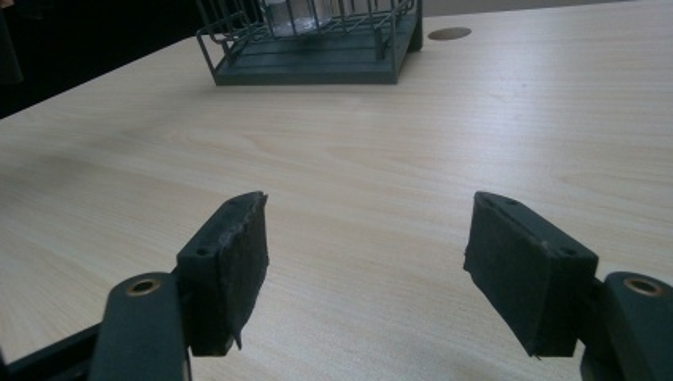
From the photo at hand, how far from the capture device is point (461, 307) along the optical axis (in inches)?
5.85

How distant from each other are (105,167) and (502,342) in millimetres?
336

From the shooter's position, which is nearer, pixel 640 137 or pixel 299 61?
pixel 640 137

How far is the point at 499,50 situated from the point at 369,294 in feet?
1.05

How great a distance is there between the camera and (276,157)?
0.872 feet

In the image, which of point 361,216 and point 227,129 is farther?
point 227,129

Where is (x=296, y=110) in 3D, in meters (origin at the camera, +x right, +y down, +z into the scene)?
(-0.038, -0.076, 0.331)

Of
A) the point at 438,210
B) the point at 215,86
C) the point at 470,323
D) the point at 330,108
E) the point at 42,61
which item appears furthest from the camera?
the point at 42,61

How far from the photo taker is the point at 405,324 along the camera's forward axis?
14.7 cm

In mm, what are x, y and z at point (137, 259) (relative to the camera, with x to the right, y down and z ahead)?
(-121, 42, 209)

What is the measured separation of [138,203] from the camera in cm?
25.2

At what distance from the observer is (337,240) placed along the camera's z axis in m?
0.19

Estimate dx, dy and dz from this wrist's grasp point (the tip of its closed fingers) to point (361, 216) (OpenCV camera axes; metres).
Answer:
(0.006, 0.009, 0.090)

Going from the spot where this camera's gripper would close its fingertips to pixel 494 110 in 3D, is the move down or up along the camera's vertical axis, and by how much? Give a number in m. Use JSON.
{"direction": "up", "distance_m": 0.069}

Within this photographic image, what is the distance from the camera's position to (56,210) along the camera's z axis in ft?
0.89

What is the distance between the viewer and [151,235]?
22.3 centimetres

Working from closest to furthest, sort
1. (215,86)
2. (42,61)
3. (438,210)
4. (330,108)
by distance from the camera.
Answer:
(438,210) < (330,108) < (215,86) < (42,61)

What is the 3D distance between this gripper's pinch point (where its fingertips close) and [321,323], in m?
0.07

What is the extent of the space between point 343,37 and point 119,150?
262 mm

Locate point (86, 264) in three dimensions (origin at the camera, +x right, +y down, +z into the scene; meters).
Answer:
(-0.155, 0.046, 0.213)

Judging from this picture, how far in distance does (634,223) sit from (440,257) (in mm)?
95

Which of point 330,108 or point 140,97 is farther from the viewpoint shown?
point 140,97

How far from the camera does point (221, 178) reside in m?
0.26

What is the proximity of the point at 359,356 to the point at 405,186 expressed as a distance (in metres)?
0.11

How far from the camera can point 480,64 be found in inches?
13.39

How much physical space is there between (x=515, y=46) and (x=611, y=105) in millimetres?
146

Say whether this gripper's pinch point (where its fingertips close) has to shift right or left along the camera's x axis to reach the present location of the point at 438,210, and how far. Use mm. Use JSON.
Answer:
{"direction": "right", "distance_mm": 49}
